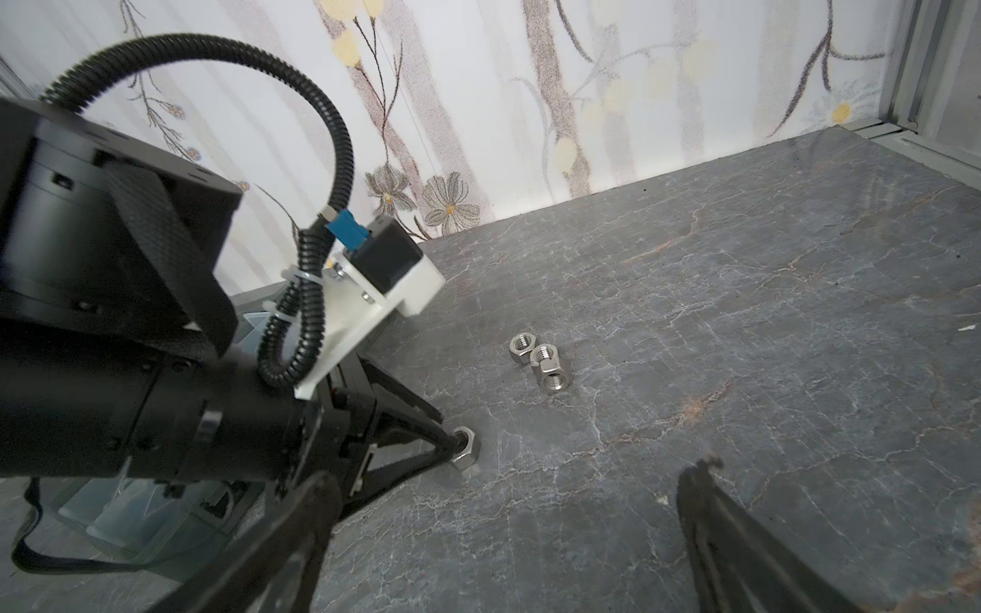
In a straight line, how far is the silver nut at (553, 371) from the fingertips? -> ~173 millimeters.
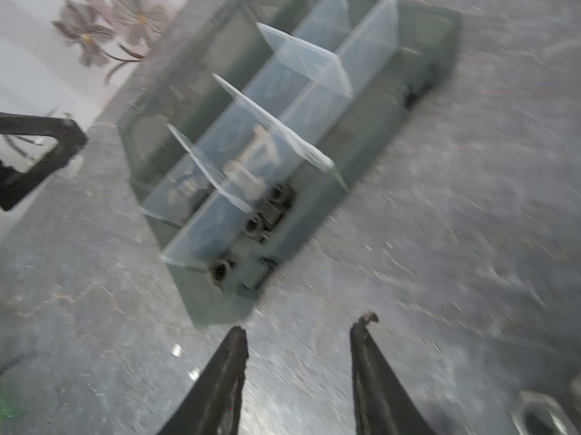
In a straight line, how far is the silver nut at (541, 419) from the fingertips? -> ~152 millimeters.
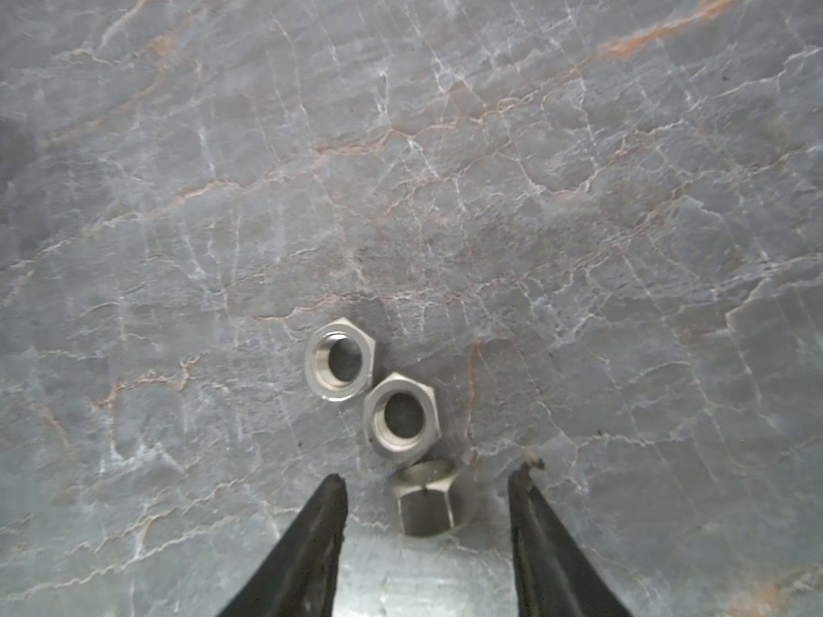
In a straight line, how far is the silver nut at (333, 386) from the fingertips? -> ~44 millimeters.
